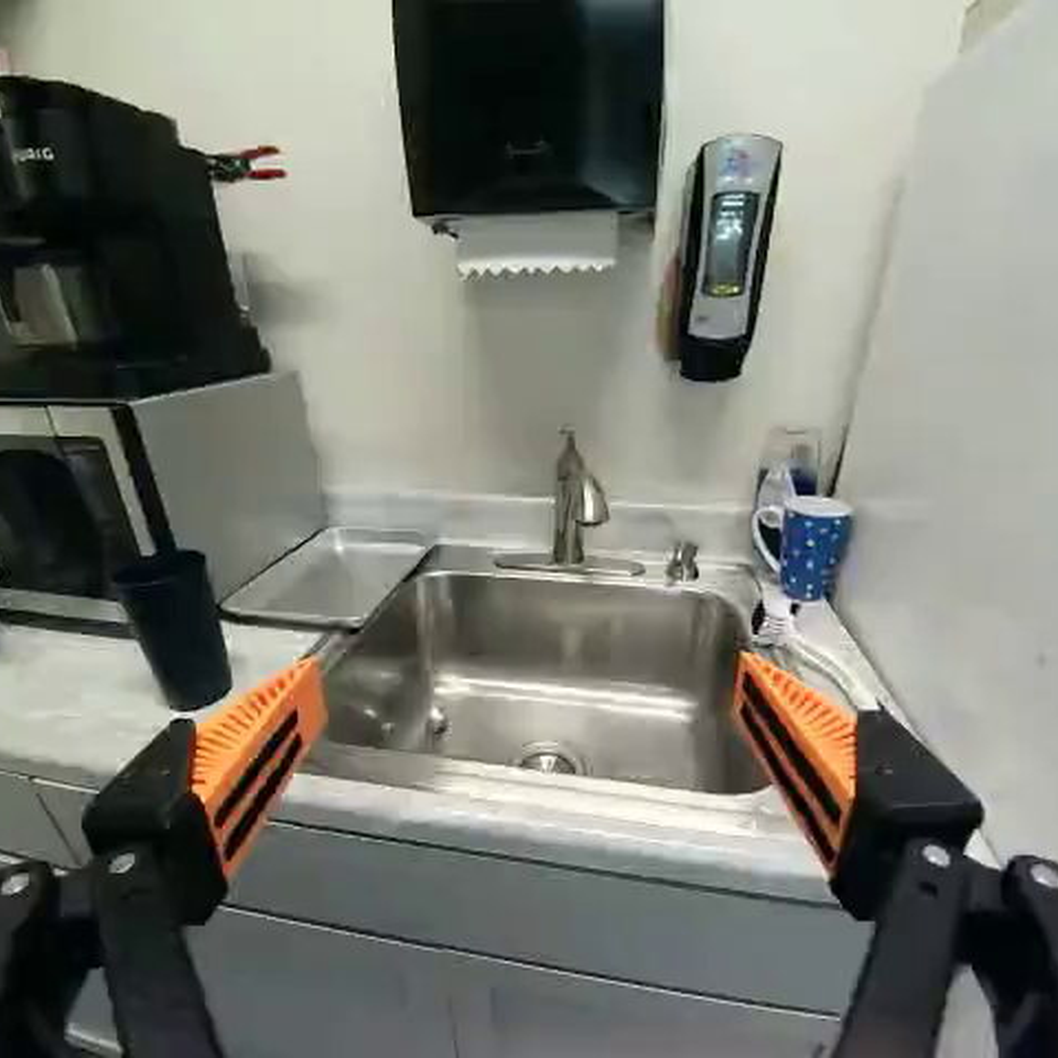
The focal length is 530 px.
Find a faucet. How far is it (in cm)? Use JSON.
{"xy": [571, 519], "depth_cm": 85.5}
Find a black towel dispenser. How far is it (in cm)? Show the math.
Position in the image: (532, 98)
Opposite edges: (402, 111), (662, 111)
Size in pixels = 662 − 402 = 260 px
Real size ≈ 28.9 cm
Depth = focal length × real size / size in pixels = 530 × 28.9 / 260 = 58.9 cm
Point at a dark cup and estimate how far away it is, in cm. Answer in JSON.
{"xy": [164, 589], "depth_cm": 53.6}
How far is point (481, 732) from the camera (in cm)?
85.0
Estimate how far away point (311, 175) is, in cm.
82.5
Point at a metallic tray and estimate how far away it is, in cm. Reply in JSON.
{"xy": [336, 578], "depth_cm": 88.6}
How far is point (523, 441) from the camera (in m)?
0.952
